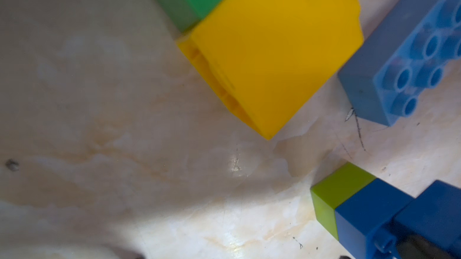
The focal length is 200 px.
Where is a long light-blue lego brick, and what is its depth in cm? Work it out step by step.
Location: (422, 35)
Edges: (385, 18), (443, 68)
Apparent size = sqrt((443 - 385)^2 + (68 - 18)^2) = 77 px
Actual size ≈ 3.4 cm
Distance = focal length * actual size / apparent size = 200 * 3.4 / 77 = 8.8 cm
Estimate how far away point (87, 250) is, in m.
0.083
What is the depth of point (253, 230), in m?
0.118
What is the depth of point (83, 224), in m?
0.078
